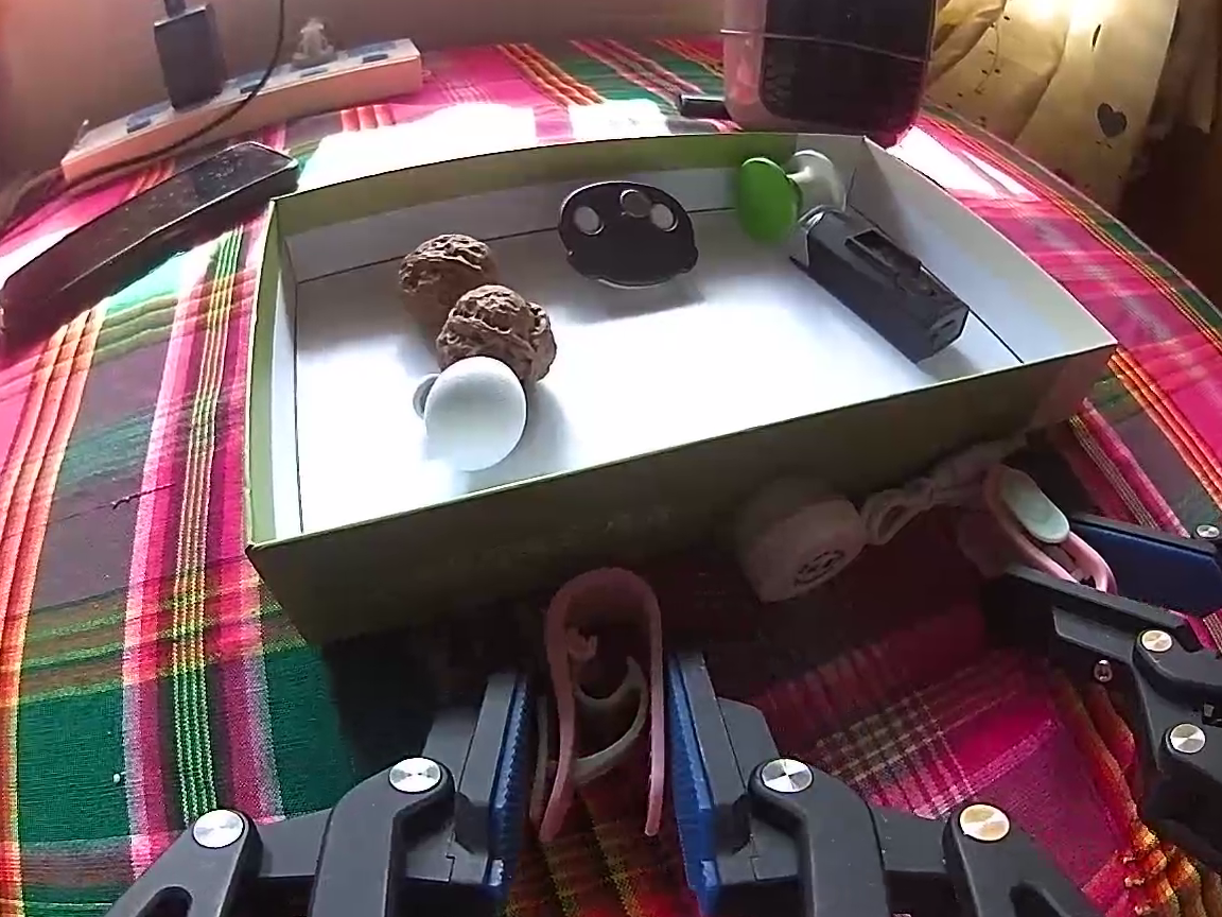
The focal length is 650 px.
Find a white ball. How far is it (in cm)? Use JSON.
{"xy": [475, 403], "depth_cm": 14.1}
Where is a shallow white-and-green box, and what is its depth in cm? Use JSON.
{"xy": [722, 380], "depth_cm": 18.0}
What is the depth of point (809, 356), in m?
0.189
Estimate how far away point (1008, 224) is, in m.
0.282
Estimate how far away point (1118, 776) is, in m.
0.107
